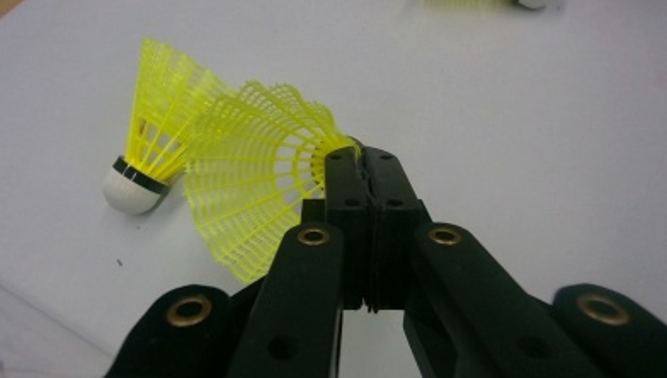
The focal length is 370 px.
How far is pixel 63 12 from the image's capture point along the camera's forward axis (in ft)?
0.992

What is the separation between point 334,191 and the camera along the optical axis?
9.3 centimetres

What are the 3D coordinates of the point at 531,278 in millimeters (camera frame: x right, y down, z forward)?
(86, 39, 158)

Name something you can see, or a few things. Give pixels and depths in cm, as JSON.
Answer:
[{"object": "held shuttlecock", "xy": [257, 181], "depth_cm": 15.9}]

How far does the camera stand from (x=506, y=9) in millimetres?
246

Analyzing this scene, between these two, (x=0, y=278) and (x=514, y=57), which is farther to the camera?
(x=514, y=57)

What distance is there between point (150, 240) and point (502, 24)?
0.248m

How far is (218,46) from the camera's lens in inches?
10.20

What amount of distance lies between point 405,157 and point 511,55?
9.9cm

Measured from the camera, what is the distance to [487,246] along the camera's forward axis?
0.168 m

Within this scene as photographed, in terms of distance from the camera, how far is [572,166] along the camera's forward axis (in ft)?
0.601

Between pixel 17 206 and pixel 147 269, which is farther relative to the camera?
pixel 17 206

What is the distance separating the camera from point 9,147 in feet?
0.762

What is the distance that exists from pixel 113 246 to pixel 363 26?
20.4 cm

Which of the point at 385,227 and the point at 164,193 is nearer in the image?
the point at 385,227

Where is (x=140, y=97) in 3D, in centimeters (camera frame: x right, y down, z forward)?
(-9.3, -4.4, 17.8)

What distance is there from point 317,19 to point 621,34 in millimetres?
192

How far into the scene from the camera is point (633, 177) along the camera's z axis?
0.176 m
